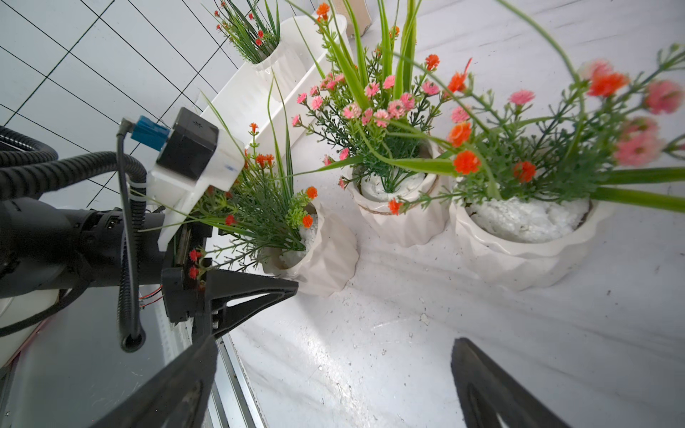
To line up with the potted gypsophila at (529, 211), the gripper should sidestep right.
For the potted gypsophila at (529, 211) to get to the small pot at (324, 271), it must be dragged across the image to the left.
